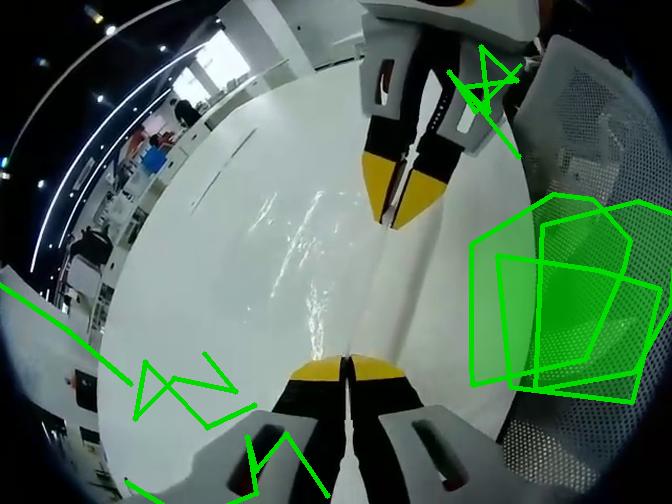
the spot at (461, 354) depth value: 5 inches
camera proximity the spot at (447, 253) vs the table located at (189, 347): The spot at (447, 253)
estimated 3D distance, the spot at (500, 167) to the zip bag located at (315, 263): 9 inches
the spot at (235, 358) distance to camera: 8 inches
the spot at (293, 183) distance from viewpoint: 12 inches
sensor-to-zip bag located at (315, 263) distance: 9 inches
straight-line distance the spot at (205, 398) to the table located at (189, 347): 3 inches
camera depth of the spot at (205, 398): 7 inches
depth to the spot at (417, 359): 6 inches
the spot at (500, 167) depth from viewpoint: 7 inches
